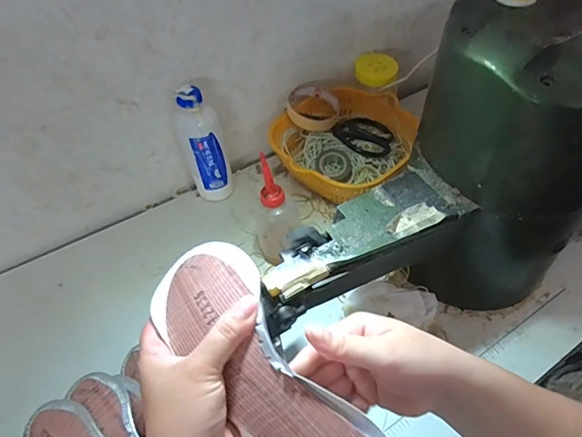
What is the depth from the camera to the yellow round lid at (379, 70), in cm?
71.9
